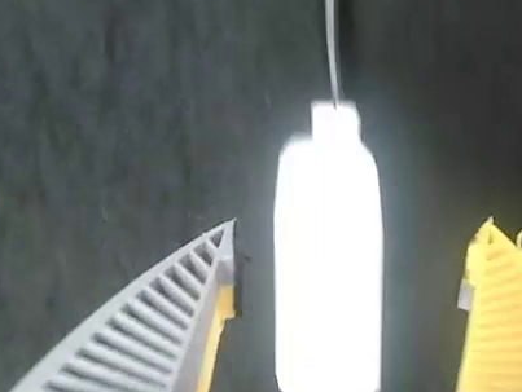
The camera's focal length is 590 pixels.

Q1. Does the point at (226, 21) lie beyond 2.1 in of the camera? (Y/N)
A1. Y.

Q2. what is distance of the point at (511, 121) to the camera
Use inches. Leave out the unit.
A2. 4.8

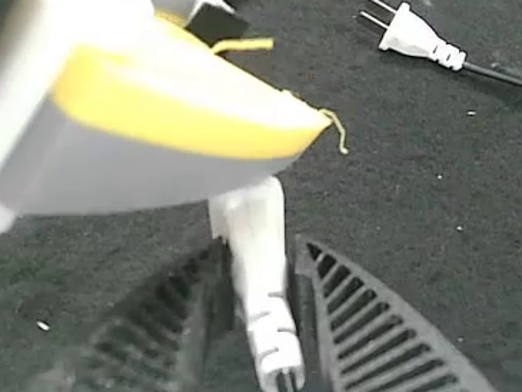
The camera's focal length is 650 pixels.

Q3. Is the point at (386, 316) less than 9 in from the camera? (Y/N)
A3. Y.

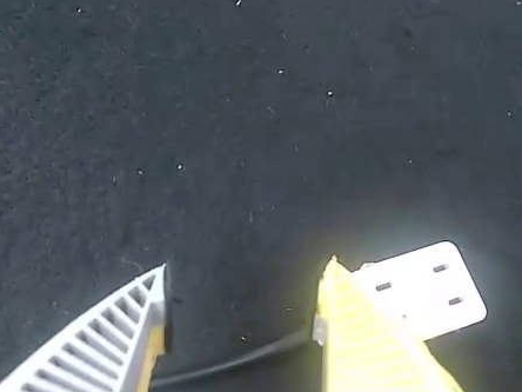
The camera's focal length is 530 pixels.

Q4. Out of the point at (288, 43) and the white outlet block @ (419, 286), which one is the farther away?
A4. point at (288, 43)

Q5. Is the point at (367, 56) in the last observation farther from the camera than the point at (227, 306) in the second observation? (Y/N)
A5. Y.

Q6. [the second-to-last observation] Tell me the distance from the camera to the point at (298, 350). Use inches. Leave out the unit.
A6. 4.7

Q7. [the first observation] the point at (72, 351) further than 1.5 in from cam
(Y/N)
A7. Y.

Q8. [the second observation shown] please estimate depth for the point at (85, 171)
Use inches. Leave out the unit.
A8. 3.4

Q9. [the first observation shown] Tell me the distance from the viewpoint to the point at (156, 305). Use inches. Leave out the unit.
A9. 4.0

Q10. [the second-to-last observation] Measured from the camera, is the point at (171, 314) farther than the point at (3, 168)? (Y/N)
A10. Y.

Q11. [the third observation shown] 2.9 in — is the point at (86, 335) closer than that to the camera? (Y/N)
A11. N.

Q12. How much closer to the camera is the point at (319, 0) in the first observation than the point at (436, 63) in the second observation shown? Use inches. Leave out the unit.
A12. 7.3

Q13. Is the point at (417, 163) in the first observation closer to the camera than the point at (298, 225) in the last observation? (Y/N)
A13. Y.

